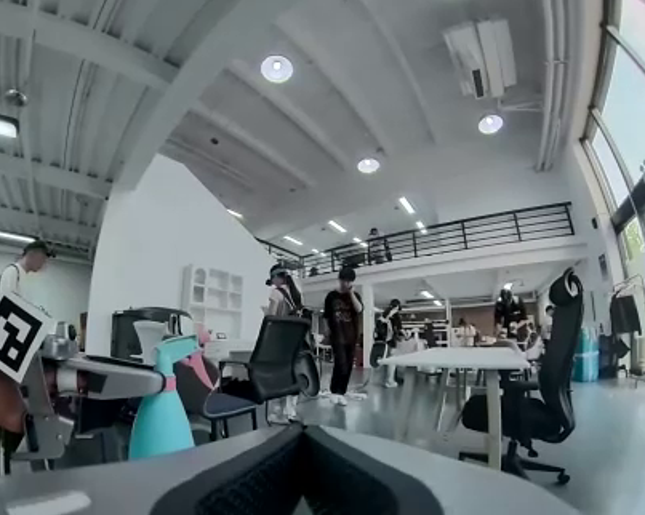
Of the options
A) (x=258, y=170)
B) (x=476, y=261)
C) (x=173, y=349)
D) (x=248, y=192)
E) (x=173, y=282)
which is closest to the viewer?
(x=173, y=349)

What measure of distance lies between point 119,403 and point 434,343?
16.358 ft

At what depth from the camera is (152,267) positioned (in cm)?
290.9

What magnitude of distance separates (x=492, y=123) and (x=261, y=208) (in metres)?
7.600

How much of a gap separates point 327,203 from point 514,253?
538.5 cm

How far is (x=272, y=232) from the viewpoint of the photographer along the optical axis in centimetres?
878.3

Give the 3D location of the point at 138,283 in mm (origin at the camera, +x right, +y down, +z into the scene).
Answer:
(-2385, 246, 2662)

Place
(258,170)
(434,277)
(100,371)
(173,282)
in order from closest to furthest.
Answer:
(100,371), (173,282), (434,277), (258,170)

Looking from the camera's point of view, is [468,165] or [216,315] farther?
[468,165]

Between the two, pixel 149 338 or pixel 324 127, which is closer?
pixel 149 338

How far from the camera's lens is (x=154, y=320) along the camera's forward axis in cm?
182.7

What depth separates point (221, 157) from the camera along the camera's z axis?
6679 mm

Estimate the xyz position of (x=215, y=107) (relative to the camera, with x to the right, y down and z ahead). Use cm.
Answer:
(-243.7, -367.0, 525.7)

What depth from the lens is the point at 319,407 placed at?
94.18 inches

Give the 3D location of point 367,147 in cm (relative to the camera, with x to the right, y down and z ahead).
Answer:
(124.0, -305.2, 668.2)

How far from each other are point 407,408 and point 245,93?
21.043 feet

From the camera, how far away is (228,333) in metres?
3.661

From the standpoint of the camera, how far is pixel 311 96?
17.369 ft

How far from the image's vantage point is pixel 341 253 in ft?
25.275

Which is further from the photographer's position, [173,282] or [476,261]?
[476,261]

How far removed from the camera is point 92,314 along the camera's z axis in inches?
66.60

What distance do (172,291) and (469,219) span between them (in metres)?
6.315

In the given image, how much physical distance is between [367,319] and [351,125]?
494.6cm
